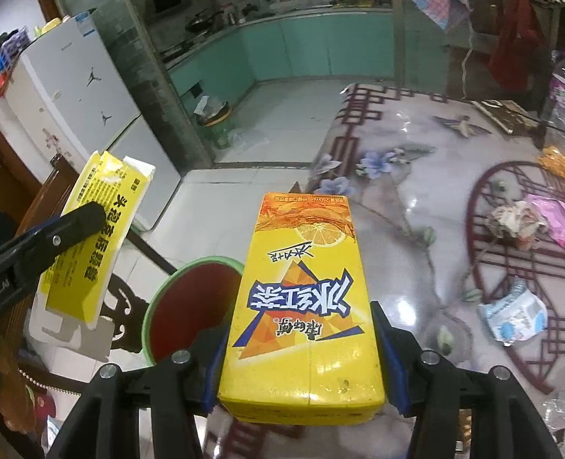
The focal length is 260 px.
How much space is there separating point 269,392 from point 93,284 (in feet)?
0.420

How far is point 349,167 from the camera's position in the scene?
39.8 cm

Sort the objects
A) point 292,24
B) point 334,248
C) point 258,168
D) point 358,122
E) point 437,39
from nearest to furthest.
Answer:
point 334,248
point 358,122
point 437,39
point 258,168
point 292,24

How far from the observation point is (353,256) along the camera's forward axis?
122 mm

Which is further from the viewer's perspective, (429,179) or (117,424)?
(429,179)

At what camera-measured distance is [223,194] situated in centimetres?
157.4

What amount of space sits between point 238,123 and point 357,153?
1.895 meters

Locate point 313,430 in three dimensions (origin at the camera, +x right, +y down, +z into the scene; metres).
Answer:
(0.027, 0.201, 0.202)

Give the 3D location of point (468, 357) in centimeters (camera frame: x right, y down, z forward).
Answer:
(19.5, 13.5, 19.9)

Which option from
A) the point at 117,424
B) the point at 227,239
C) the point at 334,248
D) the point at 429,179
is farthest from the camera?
the point at 227,239

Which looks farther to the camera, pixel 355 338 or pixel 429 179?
pixel 429 179

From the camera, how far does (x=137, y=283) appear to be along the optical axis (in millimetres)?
1359

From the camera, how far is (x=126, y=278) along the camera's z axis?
4.603 ft

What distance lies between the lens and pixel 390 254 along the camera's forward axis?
0.295 metres

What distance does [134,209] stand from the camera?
0.492 feet

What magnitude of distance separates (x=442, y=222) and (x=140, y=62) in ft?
5.489

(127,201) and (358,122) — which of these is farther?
(358,122)

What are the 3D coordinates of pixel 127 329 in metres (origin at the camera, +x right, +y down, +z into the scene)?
(-0.352, 0.216, 0.473)

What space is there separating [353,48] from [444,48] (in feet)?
4.923

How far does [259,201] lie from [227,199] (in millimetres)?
215

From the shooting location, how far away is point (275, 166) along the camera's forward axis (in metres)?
1.599

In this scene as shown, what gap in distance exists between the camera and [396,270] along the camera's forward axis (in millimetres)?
282

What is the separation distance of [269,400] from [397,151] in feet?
1.402
